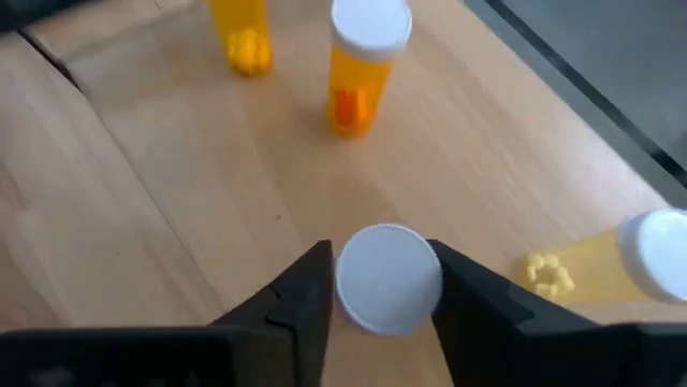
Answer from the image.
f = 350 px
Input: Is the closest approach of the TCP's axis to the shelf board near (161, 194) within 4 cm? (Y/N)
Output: N.
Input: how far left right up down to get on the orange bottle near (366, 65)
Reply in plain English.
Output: 0.5 cm left and 5.5 cm up.
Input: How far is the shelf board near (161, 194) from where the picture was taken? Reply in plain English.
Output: It's 14.5 cm away.
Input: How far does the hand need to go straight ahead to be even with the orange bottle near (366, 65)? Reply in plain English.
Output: 2.9 cm or so.
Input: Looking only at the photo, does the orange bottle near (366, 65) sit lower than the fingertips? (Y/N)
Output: N.
